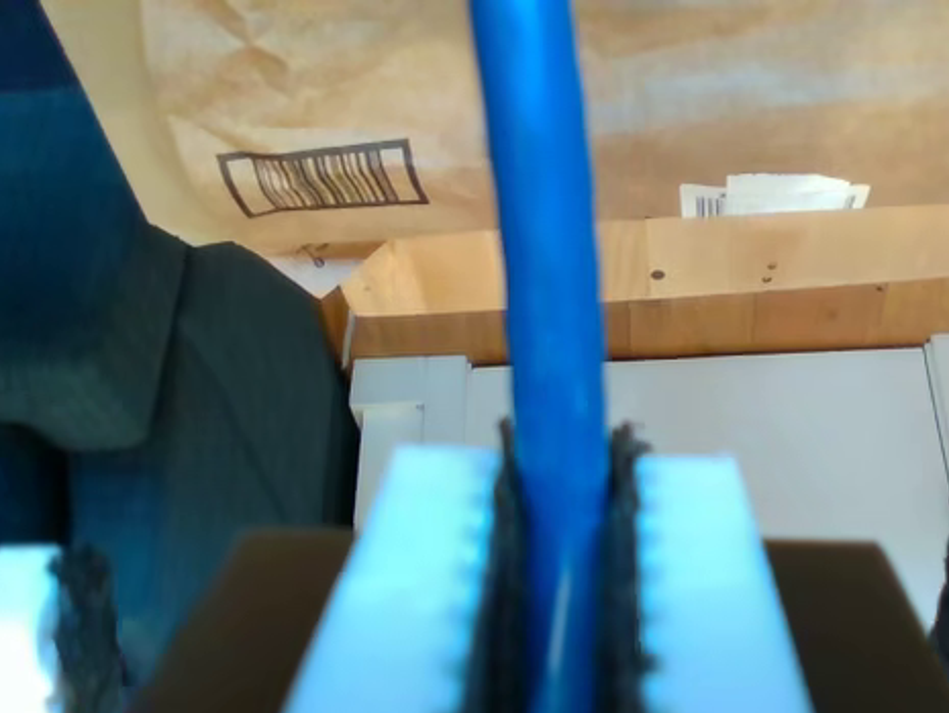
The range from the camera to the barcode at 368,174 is 47.6 cm.
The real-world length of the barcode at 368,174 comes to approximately 7.3 cm.
